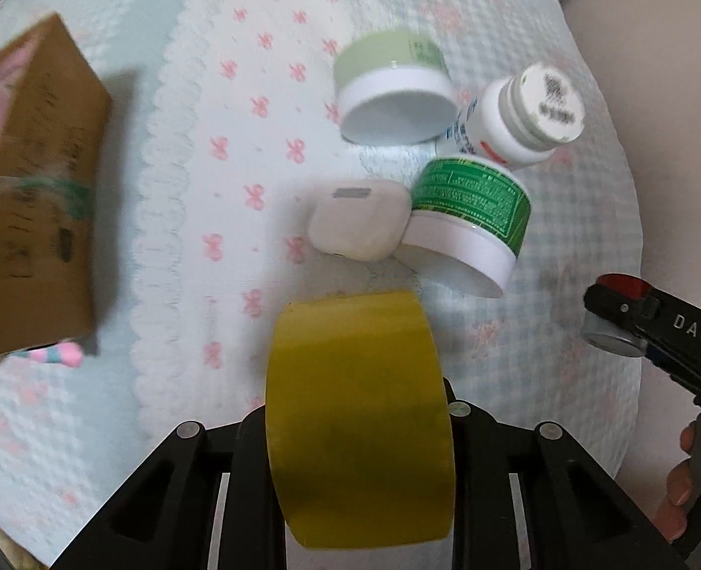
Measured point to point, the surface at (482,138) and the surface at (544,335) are fourteen centimetres apart.
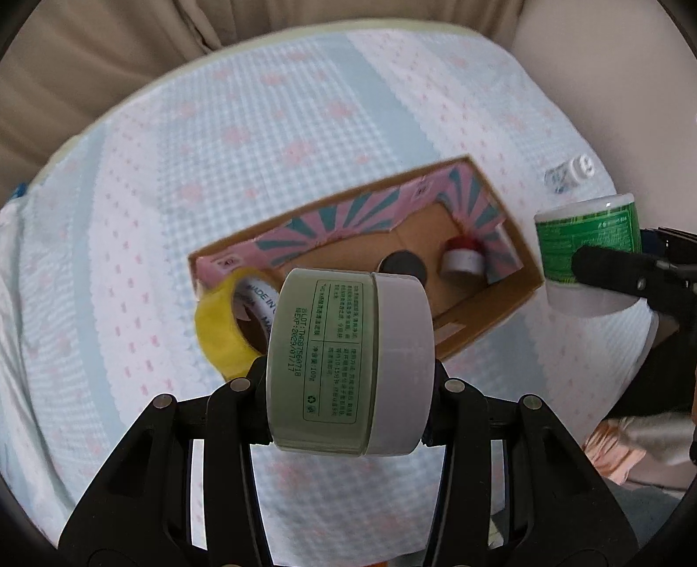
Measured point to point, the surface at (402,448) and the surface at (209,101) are fifty-three centimetres apart.
